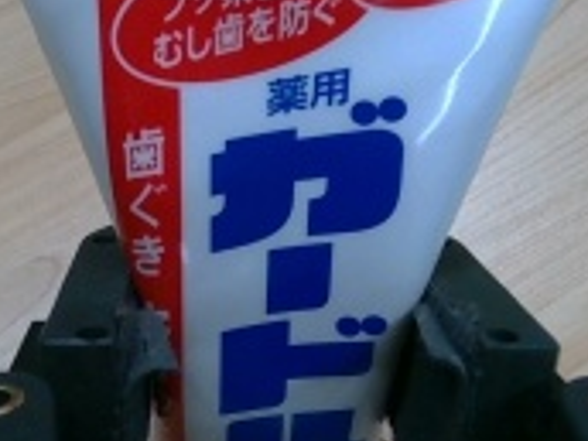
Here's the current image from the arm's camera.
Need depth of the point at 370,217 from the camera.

About 8 centimetres.

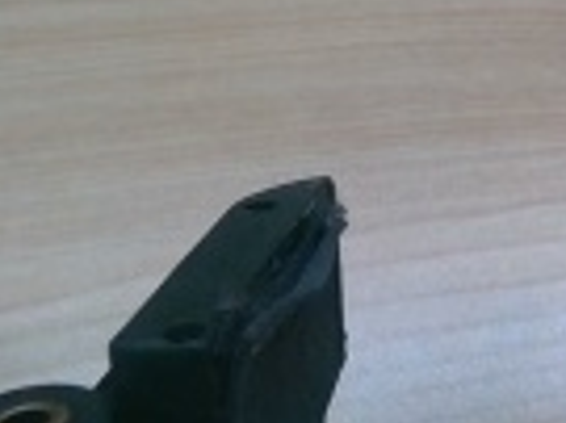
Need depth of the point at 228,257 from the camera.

About 9 centimetres.

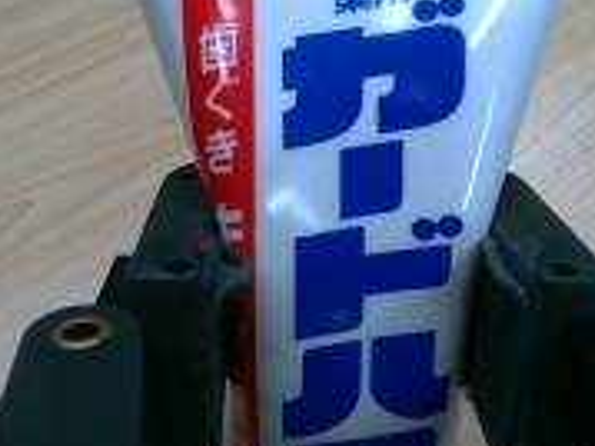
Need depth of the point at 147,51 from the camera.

About 30 centimetres.

